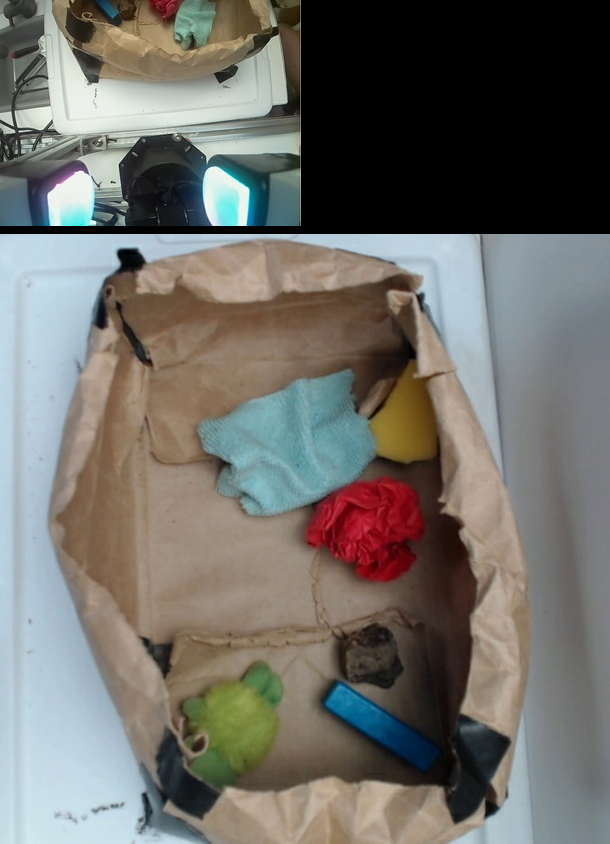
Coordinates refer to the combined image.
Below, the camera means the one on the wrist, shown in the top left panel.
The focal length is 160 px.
distance from camera to pixel (x=160, y=40) (m): 0.235
distance from camera to pixel (x=221, y=74) (m): 0.245
distance from camera to pixel (x=174, y=8) (m): 0.216
distance from camera to pixel (x=189, y=22) (m): 0.211
